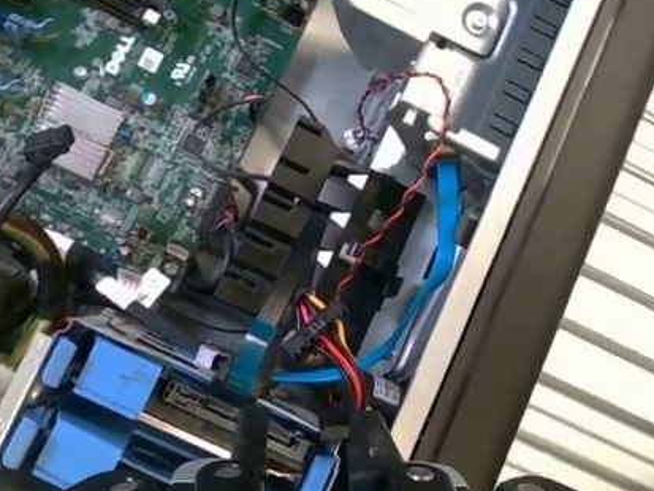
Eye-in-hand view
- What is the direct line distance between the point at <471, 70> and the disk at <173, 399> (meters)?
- 0.219 m
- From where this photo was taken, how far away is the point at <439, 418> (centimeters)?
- 23.2 cm
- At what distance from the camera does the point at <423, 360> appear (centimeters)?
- 23.3 cm
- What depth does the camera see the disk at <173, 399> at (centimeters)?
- 23.3 cm
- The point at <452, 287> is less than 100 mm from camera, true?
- no
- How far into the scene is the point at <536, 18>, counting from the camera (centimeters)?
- 33.4 cm
